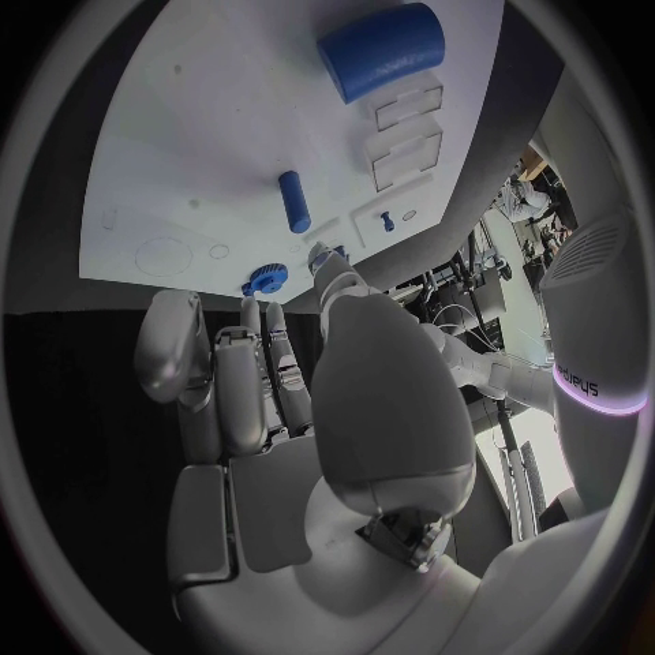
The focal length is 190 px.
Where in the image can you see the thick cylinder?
(382, 51)

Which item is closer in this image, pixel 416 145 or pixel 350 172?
pixel 416 145

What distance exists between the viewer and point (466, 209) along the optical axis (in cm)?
27.9

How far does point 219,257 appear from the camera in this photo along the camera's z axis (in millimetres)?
186

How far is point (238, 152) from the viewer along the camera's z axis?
9.3 cm

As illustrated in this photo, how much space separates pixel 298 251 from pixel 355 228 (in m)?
0.084

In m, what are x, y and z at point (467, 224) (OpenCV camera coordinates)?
(0.363, -0.208, 0.352)

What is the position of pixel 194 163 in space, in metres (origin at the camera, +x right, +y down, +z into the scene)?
(-0.082, -0.084, 0.082)

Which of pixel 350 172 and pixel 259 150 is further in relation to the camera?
pixel 350 172

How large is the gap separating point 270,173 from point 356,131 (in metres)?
0.073

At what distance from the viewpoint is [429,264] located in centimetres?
59.1

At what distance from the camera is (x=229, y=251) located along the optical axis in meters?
0.187

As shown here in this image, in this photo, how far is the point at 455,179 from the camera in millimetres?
185

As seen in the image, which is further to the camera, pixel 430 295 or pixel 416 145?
pixel 430 295

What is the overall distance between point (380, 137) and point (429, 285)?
1507 mm

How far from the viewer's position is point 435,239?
15.24 inches

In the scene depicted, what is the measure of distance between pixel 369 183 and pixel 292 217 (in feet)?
0.348

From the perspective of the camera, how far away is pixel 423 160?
0.127 m
